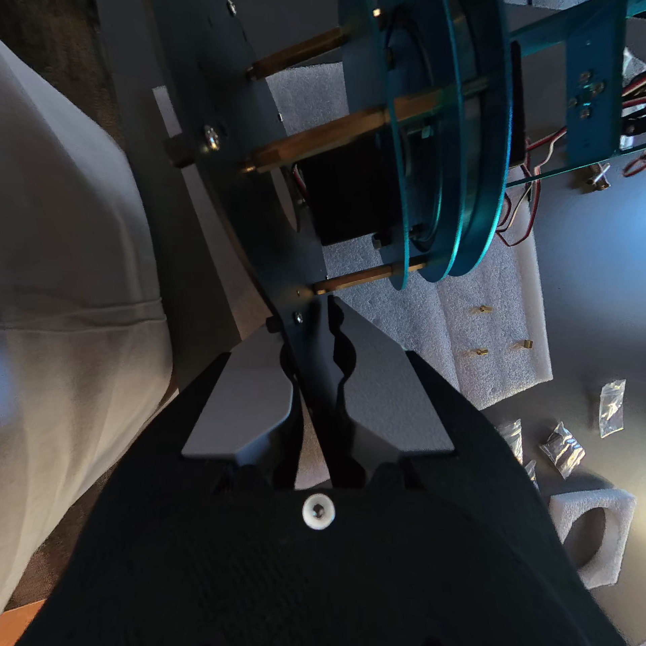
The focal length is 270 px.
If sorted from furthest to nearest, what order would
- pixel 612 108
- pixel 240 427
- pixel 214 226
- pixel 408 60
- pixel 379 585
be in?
pixel 214 226 > pixel 612 108 > pixel 408 60 > pixel 240 427 > pixel 379 585

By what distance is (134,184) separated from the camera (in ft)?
0.594

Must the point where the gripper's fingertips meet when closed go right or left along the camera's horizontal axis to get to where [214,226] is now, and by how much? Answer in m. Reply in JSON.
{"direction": "left", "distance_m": 0.076}

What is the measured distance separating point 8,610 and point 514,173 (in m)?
2.209

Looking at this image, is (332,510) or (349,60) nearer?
(332,510)

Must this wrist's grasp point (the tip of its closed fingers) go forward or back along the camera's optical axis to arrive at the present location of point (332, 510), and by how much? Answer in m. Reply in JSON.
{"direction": "back", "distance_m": 0.102}

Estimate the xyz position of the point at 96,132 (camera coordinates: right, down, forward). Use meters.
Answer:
(-0.142, -0.120, 0.170)

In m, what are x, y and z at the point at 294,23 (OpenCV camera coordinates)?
(-0.020, -0.212, 0.192)

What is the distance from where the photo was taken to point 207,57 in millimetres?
75

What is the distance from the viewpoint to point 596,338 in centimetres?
29.7

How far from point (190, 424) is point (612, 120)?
0.227m

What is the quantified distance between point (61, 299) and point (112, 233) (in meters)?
0.050

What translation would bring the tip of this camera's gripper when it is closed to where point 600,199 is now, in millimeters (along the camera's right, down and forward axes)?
(283, -112, 122)

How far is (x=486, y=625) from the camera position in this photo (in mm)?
38

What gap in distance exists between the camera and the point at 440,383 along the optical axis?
83 millimetres

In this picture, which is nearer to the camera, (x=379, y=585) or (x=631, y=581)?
(x=379, y=585)

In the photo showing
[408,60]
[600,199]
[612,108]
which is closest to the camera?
[408,60]

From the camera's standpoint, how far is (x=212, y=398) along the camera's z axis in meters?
0.078

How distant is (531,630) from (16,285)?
0.561ft

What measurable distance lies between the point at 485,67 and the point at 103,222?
0.592ft

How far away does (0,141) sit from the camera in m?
0.108

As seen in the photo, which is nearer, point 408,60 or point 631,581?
point 408,60

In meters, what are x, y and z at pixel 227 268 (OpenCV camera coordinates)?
(-0.070, -0.040, 0.200)

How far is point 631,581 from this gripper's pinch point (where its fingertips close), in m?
0.591

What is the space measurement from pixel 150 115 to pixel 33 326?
15.4 centimetres

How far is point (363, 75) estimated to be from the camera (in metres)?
0.093

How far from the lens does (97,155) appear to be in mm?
157
